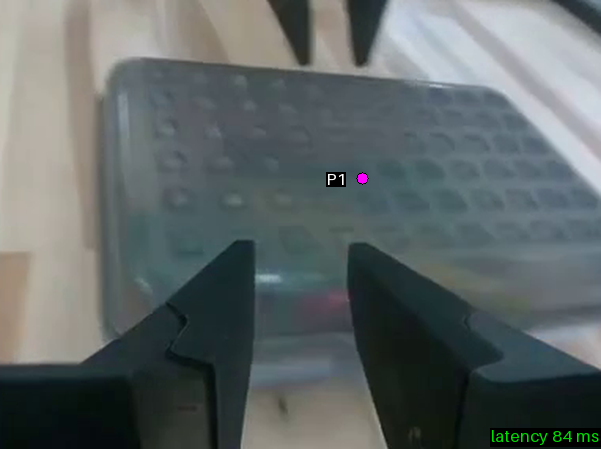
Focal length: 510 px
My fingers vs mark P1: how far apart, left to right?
About 0.028 m right, I think.
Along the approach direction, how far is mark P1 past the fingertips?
I'd say 0.080 m.
